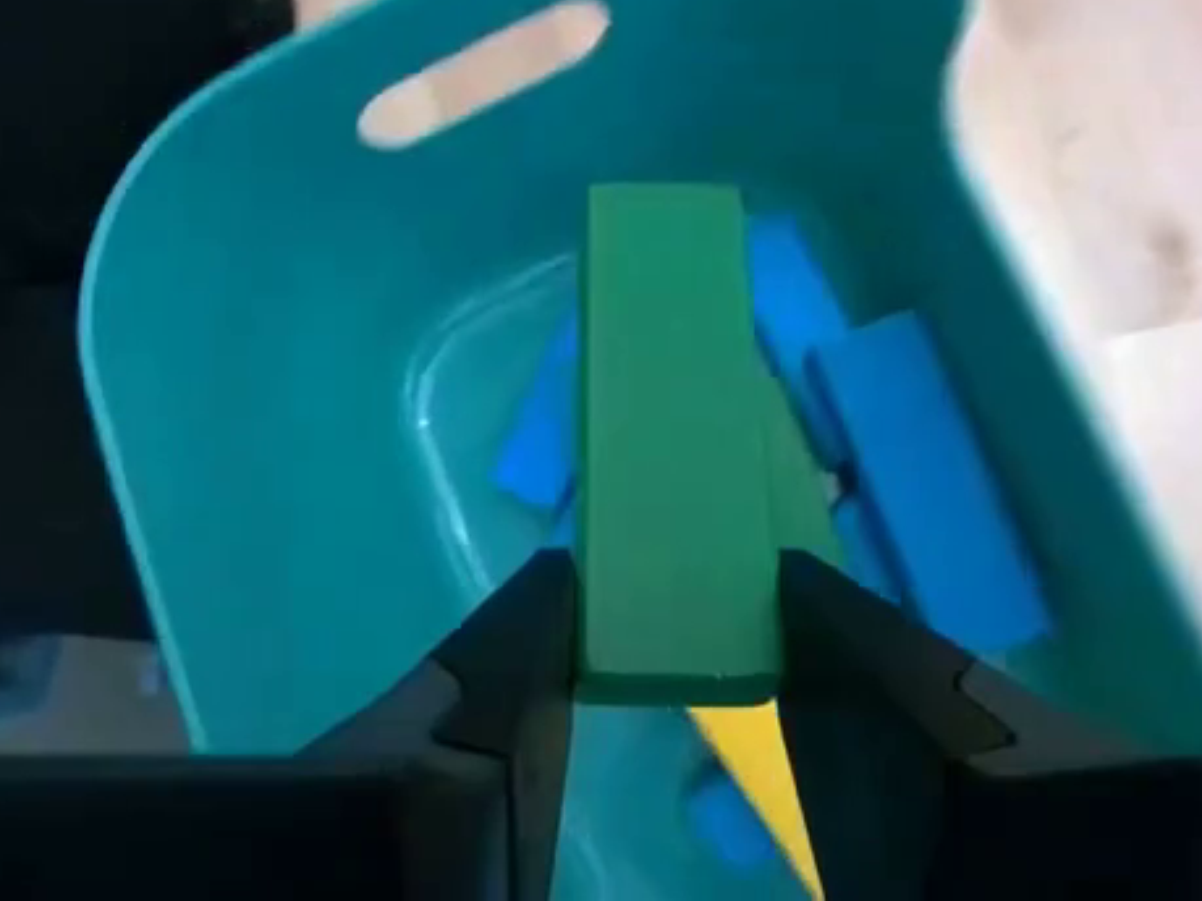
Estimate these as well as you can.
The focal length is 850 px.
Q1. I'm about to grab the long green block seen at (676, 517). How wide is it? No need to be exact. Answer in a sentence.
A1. From the image, the width of the long green block seen at (676, 517) is estimated at 1 inch.

